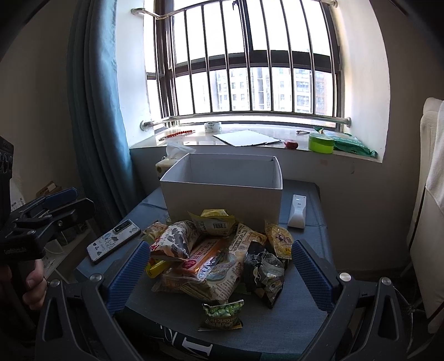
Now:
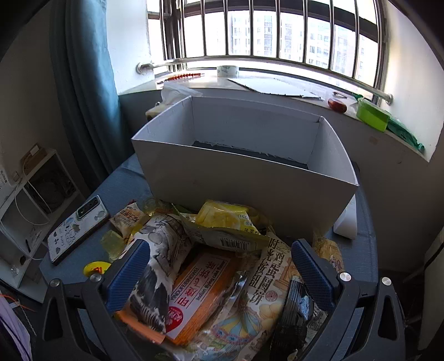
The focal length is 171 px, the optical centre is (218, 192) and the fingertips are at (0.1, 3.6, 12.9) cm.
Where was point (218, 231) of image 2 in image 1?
[211, 219]
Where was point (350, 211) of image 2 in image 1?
[298, 211]
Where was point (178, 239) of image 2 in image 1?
[191, 230]
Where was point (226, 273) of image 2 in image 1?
[217, 244]
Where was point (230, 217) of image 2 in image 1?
[216, 212]
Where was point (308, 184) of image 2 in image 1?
[256, 194]
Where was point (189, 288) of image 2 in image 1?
[198, 252]
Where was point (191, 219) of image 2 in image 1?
[197, 218]
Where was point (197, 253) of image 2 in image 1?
[202, 240]
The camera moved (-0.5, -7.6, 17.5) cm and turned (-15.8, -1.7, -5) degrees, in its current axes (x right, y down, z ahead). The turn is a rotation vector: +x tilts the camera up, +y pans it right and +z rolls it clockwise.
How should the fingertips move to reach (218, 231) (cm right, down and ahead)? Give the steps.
In image 1: (211, 219)
Lens distortion: small
Corrected for the turn = (211, 219) rotated by (15.8, 1.7, 5) degrees = (216, 171)
Disparity in y = 171 - 231 = -60 px
Pixels from centre = 171 - 192 = -21 px
Depth = (focal length · move down - pixels from centre · move ahead) / disparity = (171 · (-7.6) - (-21) · 17.5) / (-60) = (-1299.6 - (-367.5)) / (-60) = -932.1 / (-60) = 15.5 cm
Right of the camera = (x - centre x) · depth / focal length = (218 - 218) · 15.5 / 171 = 0.0 cm
Down from the camera = (y - centre y) · depth / focal length = (231 - 192) · 15.5 / 171 = 3.5 cm
Offset = (right, down, depth) - fingertips = (0.0, 3.5, 15.5) - (0.1, 3.6, 12.9) = (-0.1, -0.1, 2.6) cm
Between the fingers? no
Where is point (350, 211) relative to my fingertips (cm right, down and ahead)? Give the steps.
In image 1: (298, 211)
Lens distortion: too large to triangulate
Estimated depth ≈ 22.0 cm
Right of the camera ≈ 21.8 cm
Down from the camera ≈ 3.2 cm
Offset = (right, down, depth) - fingertips = (21.8, 3.2, 22.0) - (0.1, 3.6, 12.9) = (21.7, -0.4, 9.1) cm
Between the fingers? no
